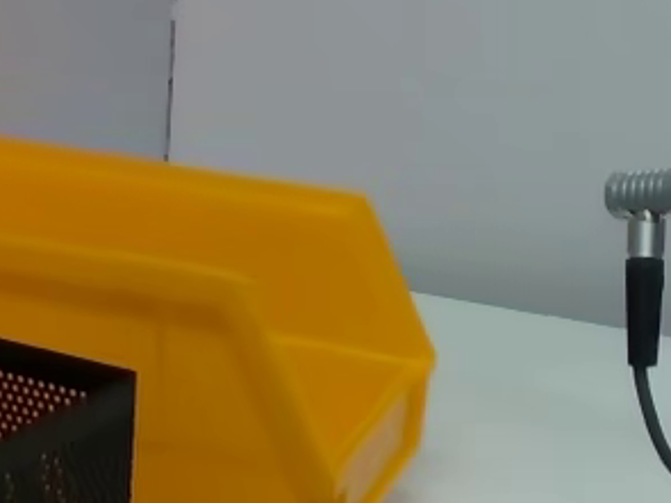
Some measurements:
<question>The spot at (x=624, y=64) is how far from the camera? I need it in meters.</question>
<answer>0.852</answer>
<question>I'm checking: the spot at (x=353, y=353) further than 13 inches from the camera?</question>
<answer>yep</answer>
